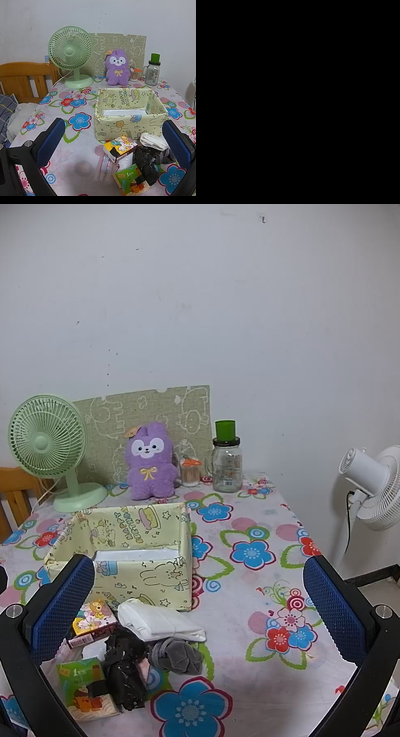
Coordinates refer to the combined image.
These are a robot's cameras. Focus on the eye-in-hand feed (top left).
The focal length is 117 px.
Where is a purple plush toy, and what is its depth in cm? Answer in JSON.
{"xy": [117, 69], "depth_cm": 64.2}
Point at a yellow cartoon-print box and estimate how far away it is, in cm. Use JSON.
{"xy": [127, 125], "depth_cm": 28.0}
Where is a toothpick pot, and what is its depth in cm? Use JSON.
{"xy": [134, 74], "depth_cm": 70.0}
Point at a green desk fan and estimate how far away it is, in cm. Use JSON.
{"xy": [71, 58], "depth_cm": 49.9}
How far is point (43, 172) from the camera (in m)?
0.188
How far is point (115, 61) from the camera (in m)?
0.654
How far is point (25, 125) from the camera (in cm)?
32.1
